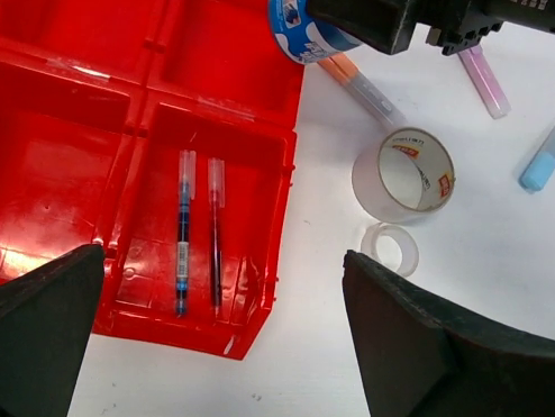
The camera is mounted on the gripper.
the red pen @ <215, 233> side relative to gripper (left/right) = left
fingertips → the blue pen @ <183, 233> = 22.9 centimeters
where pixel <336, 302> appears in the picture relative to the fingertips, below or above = below
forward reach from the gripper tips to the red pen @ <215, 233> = 14.5 centimeters
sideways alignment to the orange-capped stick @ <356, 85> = right: 12.3 centimeters
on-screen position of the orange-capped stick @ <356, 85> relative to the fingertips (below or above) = above
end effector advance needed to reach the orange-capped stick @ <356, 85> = 29.8 centimeters
